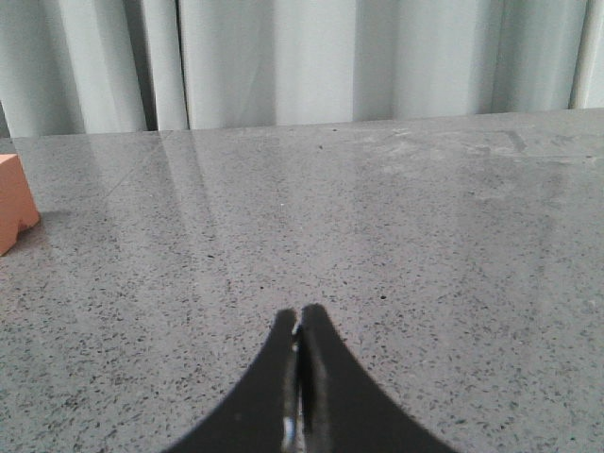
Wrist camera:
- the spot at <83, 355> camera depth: 24.3 centimeters
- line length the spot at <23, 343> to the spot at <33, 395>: 4.5 centimeters
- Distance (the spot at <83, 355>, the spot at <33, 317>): 5.6 centimeters
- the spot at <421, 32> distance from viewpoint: 60.9 centimeters
